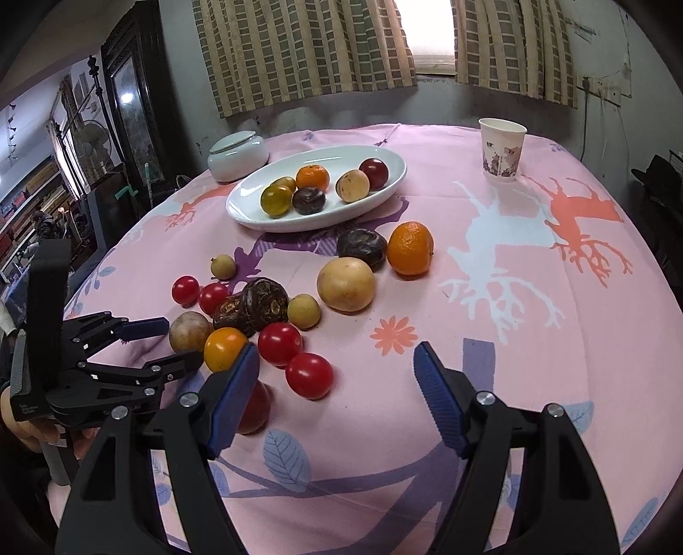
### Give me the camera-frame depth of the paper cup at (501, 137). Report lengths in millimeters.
It's 257 mm away.

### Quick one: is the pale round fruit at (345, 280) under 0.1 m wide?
yes

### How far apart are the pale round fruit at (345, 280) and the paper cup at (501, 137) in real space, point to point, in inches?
About 11.3 in apart.

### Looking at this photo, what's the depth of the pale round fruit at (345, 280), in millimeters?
193 mm from the camera.

